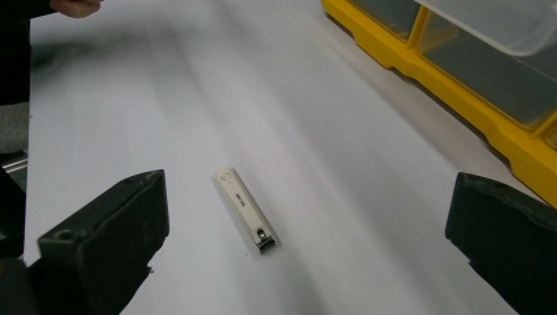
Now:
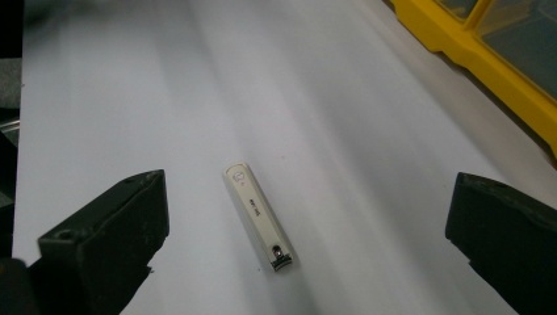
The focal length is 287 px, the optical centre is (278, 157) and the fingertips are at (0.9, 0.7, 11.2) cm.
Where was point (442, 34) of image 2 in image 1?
[391, 53]
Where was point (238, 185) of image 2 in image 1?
[225, 184]
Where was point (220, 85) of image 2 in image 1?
[207, 107]
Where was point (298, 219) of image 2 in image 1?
[279, 209]
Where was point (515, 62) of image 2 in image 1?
[451, 70]
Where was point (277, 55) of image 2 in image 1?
[257, 79]
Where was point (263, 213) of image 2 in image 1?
[248, 204]
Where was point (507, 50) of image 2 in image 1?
[443, 62]
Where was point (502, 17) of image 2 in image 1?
[437, 37]
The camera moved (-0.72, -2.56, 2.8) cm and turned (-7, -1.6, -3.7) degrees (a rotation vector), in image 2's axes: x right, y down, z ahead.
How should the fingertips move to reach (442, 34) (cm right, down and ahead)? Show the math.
In image 1: (391, 53)
Lens distortion: small
Without the rotation = (391, 53) rotated by (7, 1.6, 3.7) degrees = (415, 18)
Disparity in x = 415 − 442 = -27 px
Pixels from centre = 415 − 278 = 137 px
Depth = (focal length × move right − pixels from centre × move ahead) ÷ disparity = (287 × (-0.72) − 137 × 2.8) ÷ (-27) = (-206.64 − 383.6) ÷ (-27) = -590.24 ÷ (-27) = 21.9 cm
Right of the camera ≈ 12.7 cm
Down from the camera ≈ -9.5 cm
From the fingertips = (right, down, depth) − fingertips = (12.7, -9.5, 21.9) − (0.9, 0.7, 11.2) = (11.8, -10.2, 10.7) cm
Between the fingers? no
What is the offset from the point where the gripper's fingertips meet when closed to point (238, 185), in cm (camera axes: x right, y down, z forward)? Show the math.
In image 1: (225, 184)
Lens distortion: small
Without the rotation = (225, 184) rotated by (7, 1.6, 3.7) degrees = (233, 146)
Disparity in y = 146 − 185 = -39 px
Pixels from centre = 146 − 157 = -11 px
Depth = (focal length × move down − pixels from centre × move ahead) ÷ disparity = (287 × (-2.56) − (-11) × 2.8) ÷ (-39) = (-734.72 − (-30.8)) ÷ (-39) = -703.92 ÷ (-39) = 18.0 cm
Right of the camera = (x − centre x) × depth ÷ focal length = (238 − 278) × 18.0 ÷ 287 = -2.5 cm
Down from the camera = (y − centre y) × depth ÷ focal length = (185 − 157) × 18.0 ÷ 287 = 1.8 cm
From the fingertips = (right, down, depth) − fingertips = (-2.5, 1.8, 18.0) − (0.9, 0.7, 11.2) = (-3.4, 1.1, 6.8) cm
Between the fingers? no
